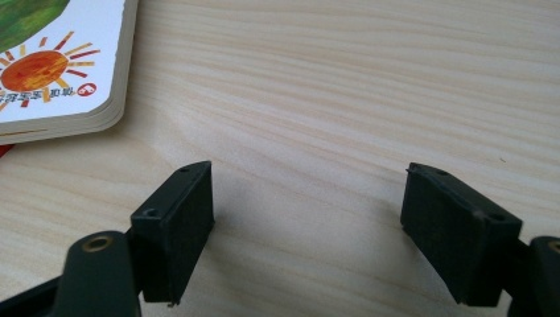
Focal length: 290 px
Prompt: In terms of depth, which comes first from the camera: the point at 407,115 or the point at 61,112?
Response: point at 61,112

Prompt: In terms of depth, which comes first from the camera: the point at 435,126 or the point at 56,115?
Response: point at 56,115

Prompt: In terms of depth, which comes first from the camera: the point at 377,45 or the white board book at 60,73?
Response: white board book at 60,73

Prompt: In terms of depth, which comes first from the camera: the point at 219,280 or the point at 172,31?
Response: point at 219,280

Prompt: Any idea how far the point at 435,126 is from the white board book at 60,73 (m)? Digits only.
Response: 0.156

Prompt: Estimate the real-world distance between the point at 56,115 and the point at 377,45. Report lengths in m. Digits only.
Response: 0.148

Prompt: If I drew a straight line from the point at 219,280 to the point at 407,115, how long would it be (m)? Digits only.
Response: 0.103

Prompt: Could you work out the distance between the point at 61,112 and the point at 172,31 (m)? Digits only.
Response: 0.083

